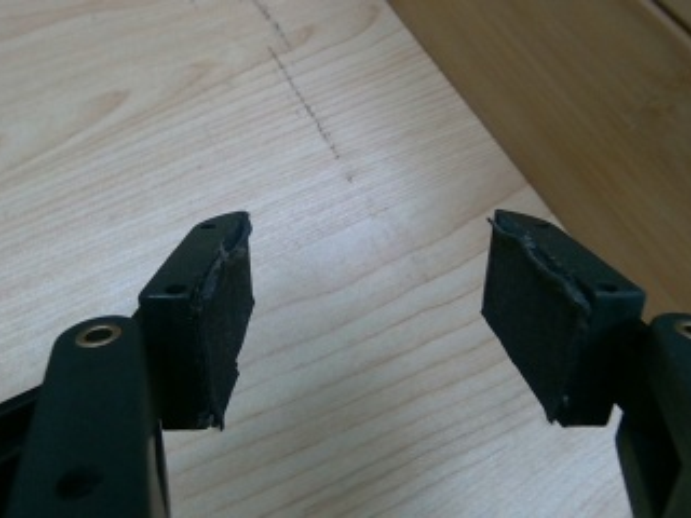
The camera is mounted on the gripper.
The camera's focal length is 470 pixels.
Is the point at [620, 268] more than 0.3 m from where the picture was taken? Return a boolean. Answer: false
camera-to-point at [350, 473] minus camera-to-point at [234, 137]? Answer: -0.045 m
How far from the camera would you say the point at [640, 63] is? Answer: 0.119 m
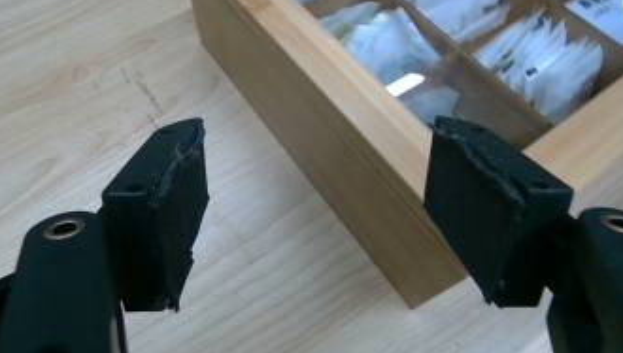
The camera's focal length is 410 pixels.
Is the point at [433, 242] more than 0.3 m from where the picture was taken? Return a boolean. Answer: false
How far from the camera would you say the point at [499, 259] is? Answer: 0.082 m
